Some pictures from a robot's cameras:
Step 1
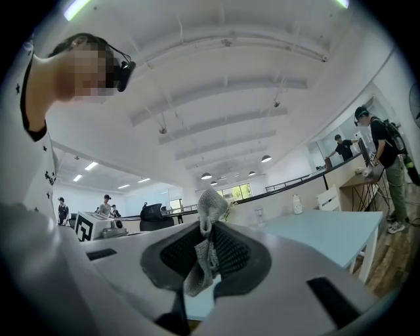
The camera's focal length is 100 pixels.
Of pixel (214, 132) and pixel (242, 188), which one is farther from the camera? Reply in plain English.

Pixel (242, 188) is further.

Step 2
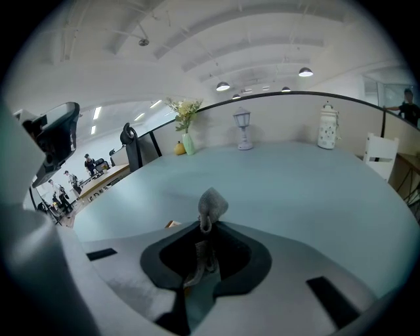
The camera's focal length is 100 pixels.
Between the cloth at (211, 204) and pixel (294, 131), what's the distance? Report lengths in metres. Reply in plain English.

Roughly 0.58 meters in a straight line.

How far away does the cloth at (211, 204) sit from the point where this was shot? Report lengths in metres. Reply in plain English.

0.10 meters from the camera.

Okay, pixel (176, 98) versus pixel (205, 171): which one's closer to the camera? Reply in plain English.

I'd say pixel (205, 171).

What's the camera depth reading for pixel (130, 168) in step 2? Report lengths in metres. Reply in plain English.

Somewhere near 0.92 meters.

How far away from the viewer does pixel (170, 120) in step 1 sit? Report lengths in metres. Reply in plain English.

Pixel (170, 120) in step 1 sits about 2.84 meters away.

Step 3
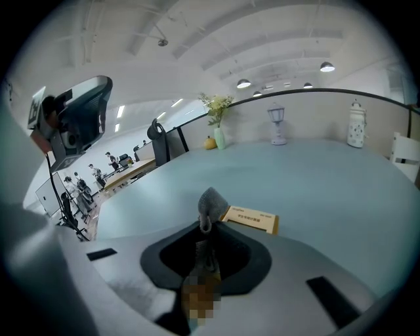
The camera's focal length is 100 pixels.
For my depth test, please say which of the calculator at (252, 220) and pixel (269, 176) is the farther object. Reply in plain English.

Pixel (269, 176), by depth.

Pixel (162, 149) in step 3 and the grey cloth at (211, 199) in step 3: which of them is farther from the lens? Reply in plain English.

That would be pixel (162, 149) in step 3.

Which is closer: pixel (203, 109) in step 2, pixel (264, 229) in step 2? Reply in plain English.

Looks like pixel (264, 229) in step 2.

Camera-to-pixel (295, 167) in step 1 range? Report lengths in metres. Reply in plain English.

3.88 meters.

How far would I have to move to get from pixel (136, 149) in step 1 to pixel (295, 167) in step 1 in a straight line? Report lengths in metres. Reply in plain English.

About 6.49 meters.

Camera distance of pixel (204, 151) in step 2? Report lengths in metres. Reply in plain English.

Pixel (204, 151) in step 2 sits about 0.57 meters away.

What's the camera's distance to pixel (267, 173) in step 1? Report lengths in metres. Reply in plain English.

6.29 meters, roughly.

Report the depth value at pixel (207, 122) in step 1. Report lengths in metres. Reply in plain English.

3.47 meters from the camera.

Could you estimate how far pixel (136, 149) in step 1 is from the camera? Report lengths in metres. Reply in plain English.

That's 2.64 meters.

